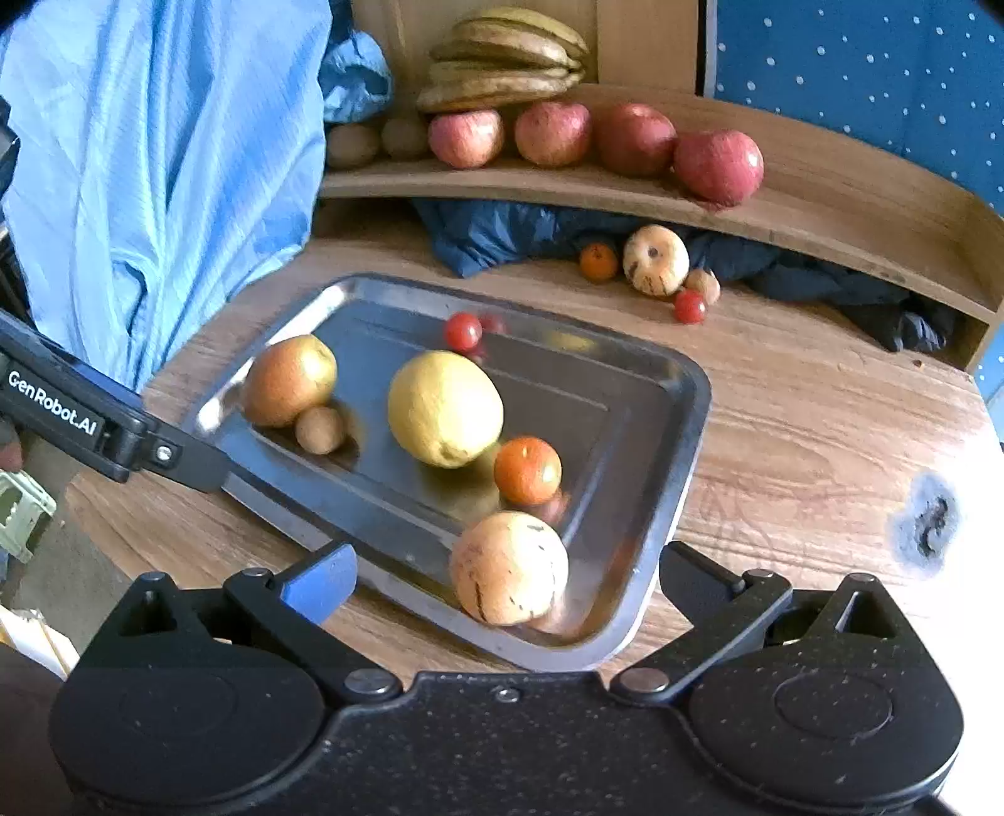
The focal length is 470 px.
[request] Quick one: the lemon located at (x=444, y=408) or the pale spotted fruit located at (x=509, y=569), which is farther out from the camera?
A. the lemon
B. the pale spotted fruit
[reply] A.
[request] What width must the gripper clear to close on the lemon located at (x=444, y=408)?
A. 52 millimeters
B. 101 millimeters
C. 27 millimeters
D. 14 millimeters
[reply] A.
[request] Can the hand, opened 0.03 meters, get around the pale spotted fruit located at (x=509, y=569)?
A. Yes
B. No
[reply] B.
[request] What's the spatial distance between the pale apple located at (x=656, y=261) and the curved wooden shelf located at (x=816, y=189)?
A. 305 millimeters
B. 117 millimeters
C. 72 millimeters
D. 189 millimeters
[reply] D.
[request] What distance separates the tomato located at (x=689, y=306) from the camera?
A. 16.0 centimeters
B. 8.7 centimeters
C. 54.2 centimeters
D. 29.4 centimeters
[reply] D.
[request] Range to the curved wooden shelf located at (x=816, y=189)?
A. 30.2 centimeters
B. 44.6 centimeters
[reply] A.
